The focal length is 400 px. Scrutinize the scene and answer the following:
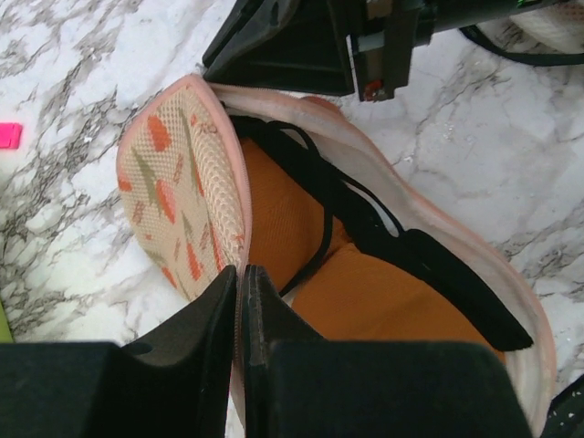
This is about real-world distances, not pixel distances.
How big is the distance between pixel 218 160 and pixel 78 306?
0.794 feet

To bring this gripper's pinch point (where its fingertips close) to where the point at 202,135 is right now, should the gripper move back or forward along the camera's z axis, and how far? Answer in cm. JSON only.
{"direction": "forward", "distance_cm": 3.3}

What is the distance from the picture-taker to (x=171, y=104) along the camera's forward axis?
0.211 metres

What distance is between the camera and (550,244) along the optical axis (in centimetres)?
29.1

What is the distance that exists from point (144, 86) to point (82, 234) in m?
0.148

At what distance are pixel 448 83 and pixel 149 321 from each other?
1.011 ft

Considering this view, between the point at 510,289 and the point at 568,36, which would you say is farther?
the point at 568,36

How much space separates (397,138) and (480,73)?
8.1cm

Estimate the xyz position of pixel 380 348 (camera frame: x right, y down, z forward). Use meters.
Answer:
(0.007, 0.011, 0.034)

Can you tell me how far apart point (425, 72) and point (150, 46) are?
0.250 metres

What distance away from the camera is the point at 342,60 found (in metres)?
0.172

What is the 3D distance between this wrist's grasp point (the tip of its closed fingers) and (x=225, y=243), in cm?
1.5

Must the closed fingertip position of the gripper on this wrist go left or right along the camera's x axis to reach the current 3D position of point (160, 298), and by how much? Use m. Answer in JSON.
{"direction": "left", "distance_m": 0.090}

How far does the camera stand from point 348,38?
15.8 cm

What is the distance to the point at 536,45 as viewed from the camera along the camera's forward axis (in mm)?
319

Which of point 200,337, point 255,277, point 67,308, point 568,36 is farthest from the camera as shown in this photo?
point 67,308

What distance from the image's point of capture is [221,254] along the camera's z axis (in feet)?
0.533

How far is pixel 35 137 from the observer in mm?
366

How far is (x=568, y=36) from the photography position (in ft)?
0.955

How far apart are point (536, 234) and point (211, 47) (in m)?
0.253

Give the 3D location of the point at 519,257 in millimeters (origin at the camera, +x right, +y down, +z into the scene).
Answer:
(160, 28, 291)

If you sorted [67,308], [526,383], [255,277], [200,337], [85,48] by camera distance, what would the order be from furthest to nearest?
[85,48]
[67,308]
[526,383]
[255,277]
[200,337]

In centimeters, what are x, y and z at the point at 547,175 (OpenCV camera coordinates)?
(18.4, -3.1, 30.0)

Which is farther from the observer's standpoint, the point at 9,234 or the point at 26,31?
the point at 26,31

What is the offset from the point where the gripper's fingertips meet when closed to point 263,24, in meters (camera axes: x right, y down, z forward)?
(0.007, -0.099, 0.012)

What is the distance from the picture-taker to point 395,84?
0.177 meters

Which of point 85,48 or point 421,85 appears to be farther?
point 85,48
